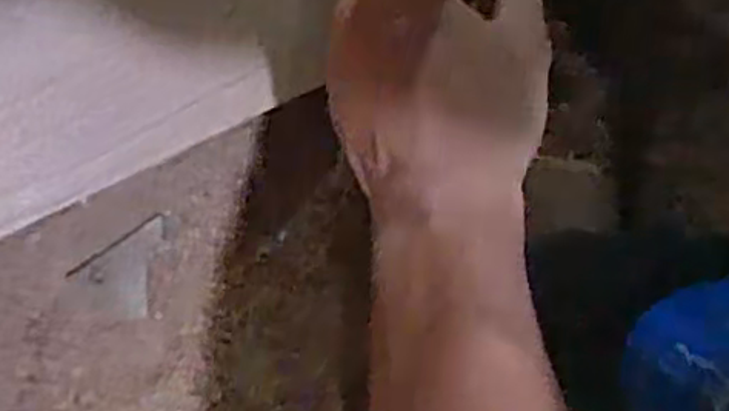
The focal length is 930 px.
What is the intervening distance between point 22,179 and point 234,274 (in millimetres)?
128

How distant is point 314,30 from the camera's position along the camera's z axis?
0.48 metres

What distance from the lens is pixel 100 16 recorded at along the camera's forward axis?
1.506 feet

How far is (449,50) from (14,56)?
9.41 inches

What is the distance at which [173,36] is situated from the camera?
0.47 m

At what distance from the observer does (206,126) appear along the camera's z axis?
0.48 meters

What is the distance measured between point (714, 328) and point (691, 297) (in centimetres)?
2.8

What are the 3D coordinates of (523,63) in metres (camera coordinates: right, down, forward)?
(0.056, -0.050, 0.319)

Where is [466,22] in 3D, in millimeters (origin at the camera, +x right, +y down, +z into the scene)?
(36, -64, 320)

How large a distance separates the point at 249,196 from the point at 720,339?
0.930ft

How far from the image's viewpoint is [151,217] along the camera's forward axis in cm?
54.2

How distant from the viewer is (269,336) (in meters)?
0.53

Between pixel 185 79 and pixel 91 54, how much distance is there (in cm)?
4.6

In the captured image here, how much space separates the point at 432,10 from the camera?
1.045 ft

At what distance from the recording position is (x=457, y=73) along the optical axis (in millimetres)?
313

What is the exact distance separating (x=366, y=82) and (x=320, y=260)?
23.0cm

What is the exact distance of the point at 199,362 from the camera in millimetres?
533

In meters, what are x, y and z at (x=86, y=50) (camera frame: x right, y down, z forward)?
(-0.134, -0.076, 0.460)
